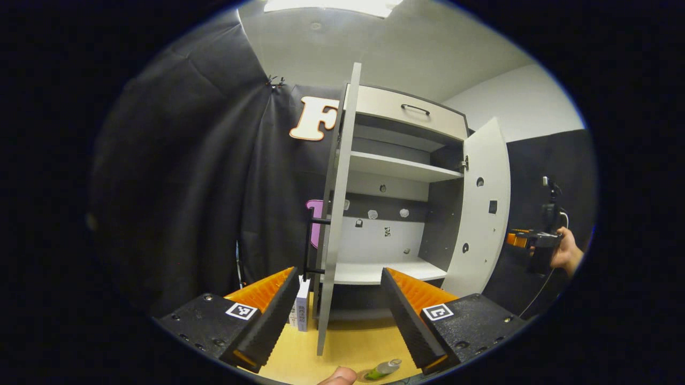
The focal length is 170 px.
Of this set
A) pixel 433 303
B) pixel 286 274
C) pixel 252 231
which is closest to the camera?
pixel 433 303

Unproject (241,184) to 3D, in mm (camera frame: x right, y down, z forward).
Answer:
(-461, -54, 685)

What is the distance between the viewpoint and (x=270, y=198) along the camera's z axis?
76.5 cm

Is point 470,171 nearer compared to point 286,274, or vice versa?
point 286,274

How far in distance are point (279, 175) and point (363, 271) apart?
61.0 centimetres

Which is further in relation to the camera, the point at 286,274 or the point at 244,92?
the point at 244,92

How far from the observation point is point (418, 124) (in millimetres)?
496

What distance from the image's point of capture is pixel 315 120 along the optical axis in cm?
79.9

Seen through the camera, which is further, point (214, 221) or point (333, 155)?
point (214, 221)

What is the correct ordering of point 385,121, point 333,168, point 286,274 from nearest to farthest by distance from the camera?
1. point 286,274
2. point 333,168
3. point 385,121

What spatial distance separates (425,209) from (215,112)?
3.379 feet

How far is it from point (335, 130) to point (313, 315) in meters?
0.681

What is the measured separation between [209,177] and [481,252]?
959 mm

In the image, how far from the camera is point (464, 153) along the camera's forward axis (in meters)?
0.509

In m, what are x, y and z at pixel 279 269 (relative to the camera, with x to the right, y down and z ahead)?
(-0.316, 0.427, 0.745)

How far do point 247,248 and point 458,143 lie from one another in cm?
106.6

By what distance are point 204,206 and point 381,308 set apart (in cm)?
80.2

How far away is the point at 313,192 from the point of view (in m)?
0.799

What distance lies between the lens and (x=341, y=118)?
46.6cm

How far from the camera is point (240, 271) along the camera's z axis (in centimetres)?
67.0

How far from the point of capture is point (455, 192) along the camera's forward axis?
0.560 m

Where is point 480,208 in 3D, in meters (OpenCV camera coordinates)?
(0.440, 0.047, 0.409)

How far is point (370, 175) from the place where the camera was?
2.441 ft
